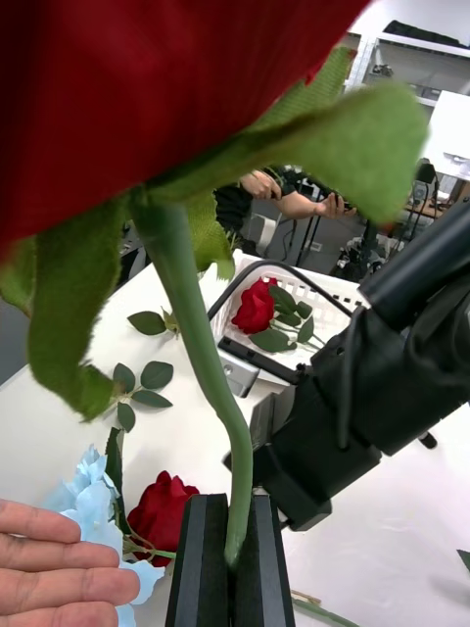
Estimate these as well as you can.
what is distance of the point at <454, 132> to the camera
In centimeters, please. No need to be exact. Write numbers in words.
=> one hundred eighty-nine centimetres
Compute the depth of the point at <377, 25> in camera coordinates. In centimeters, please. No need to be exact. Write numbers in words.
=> three hundred sixty-two centimetres
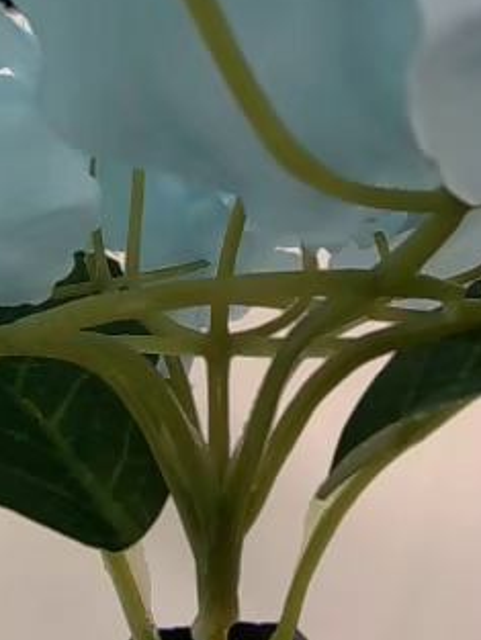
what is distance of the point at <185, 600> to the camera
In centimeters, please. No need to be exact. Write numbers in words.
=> forty-five centimetres
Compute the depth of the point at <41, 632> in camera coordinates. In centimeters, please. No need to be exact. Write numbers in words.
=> fifty centimetres
